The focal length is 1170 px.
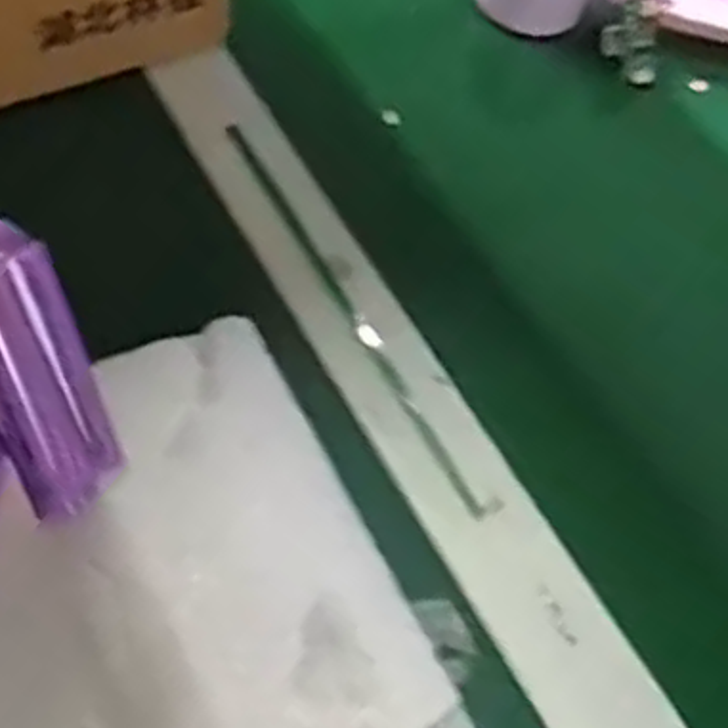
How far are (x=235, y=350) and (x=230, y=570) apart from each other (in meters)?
0.092

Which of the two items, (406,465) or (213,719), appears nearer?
(213,719)

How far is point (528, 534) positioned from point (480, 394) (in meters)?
0.255

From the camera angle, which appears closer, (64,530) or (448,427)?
(64,530)

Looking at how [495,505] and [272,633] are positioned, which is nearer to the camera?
[272,633]

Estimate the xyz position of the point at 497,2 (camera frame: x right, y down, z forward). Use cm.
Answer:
(6.7, -18.3, 61.3)

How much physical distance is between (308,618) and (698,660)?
10.39 inches

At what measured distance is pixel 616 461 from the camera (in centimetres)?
62.4

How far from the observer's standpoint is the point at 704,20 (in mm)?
589

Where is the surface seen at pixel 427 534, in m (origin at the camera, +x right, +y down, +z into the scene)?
(0.022, 0.061, 0.418)

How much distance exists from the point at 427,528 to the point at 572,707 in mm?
79

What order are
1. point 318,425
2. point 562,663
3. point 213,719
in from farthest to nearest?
1. point 318,425
2. point 562,663
3. point 213,719

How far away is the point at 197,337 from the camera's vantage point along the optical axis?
1.443 feet

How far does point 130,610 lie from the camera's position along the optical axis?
368mm

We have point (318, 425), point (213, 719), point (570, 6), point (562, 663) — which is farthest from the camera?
point (570, 6)

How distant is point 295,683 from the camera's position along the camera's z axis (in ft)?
1.198

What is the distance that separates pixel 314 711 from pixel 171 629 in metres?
0.053

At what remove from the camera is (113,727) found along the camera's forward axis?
0.348 metres

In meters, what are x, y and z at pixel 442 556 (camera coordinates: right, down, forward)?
(0.028, 0.068, 0.414)

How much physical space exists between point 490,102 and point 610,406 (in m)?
0.181

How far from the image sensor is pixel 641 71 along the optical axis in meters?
0.593

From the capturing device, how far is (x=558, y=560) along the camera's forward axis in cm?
41.2

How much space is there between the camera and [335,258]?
496mm
